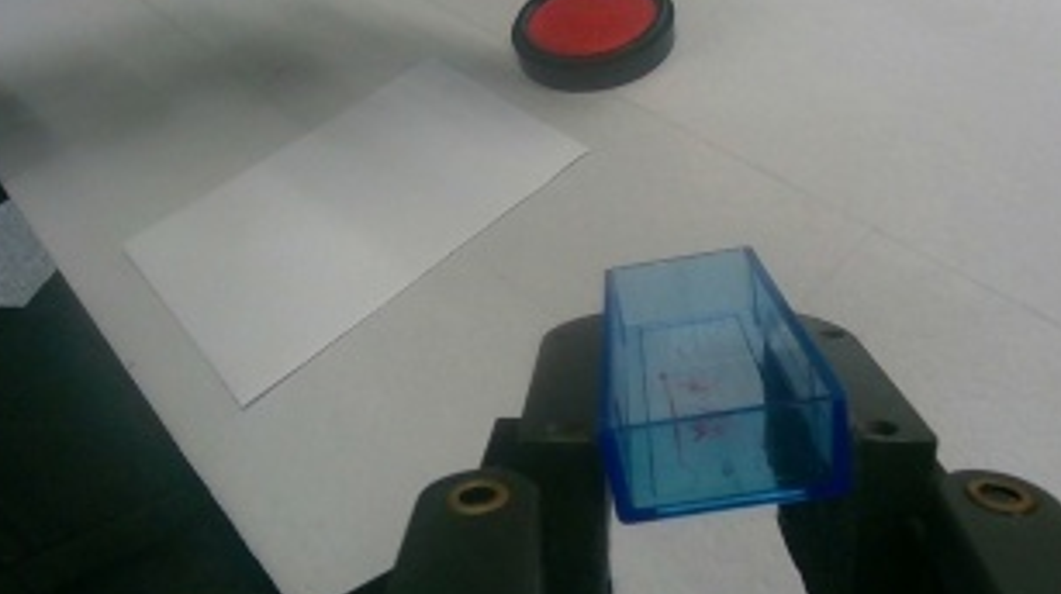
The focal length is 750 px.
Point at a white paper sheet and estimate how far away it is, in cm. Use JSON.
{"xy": [281, 257], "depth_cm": 27.1}
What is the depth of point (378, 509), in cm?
20.6
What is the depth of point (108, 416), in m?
0.241
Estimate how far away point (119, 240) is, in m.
0.287
